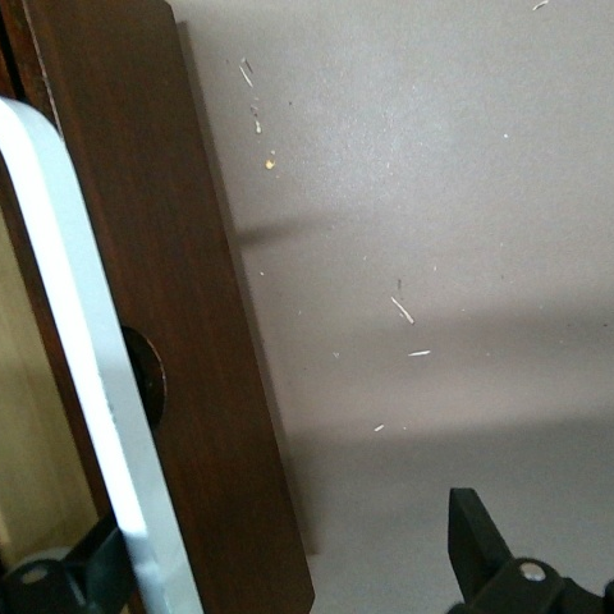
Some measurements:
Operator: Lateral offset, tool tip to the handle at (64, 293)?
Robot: 5.2 cm to the left
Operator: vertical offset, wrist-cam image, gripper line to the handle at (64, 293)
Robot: 7.1 cm up
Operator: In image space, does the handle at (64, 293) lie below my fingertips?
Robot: no
